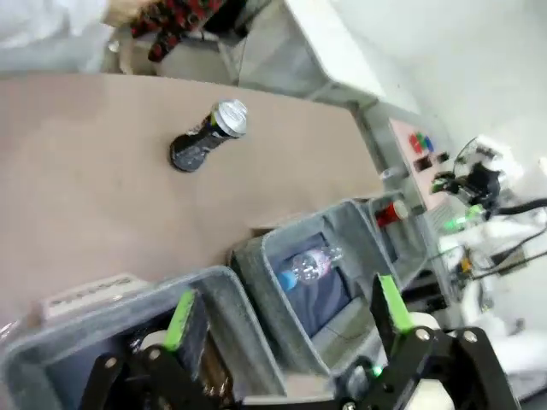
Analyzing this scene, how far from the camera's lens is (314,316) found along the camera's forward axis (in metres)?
0.528

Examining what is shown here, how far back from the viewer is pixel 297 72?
6.843ft

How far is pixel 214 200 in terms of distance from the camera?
0.478 meters

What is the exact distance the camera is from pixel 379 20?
75.43 inches

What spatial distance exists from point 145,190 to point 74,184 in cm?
10.0

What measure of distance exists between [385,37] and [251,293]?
2.485 meters

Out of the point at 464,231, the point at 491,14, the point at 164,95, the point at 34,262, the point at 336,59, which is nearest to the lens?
the point at 34,262

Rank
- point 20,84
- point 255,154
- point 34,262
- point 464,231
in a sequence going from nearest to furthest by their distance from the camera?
point 34,262 < point 20,84 < point 255,154 < point 464,231

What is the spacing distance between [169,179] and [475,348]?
1.389 feet

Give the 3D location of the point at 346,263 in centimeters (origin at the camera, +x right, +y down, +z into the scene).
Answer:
(14.9, 11.0, 62.3)

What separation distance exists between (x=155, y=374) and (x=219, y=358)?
27.7 cm

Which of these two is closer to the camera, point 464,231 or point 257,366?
point 257,366

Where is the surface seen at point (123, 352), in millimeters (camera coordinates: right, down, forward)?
(-172, 162, 299)

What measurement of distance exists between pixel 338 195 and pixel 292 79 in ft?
5.559

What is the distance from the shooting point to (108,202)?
0.355 m

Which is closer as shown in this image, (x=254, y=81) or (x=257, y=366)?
(x=257, y=366)

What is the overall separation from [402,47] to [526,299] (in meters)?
2.731

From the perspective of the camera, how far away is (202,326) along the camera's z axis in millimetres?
132

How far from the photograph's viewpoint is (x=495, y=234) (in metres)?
1.455

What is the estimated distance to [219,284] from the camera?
366mm

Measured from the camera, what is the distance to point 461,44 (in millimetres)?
2399

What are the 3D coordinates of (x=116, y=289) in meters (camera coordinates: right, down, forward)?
(-0.157, 0.079, 0.275)
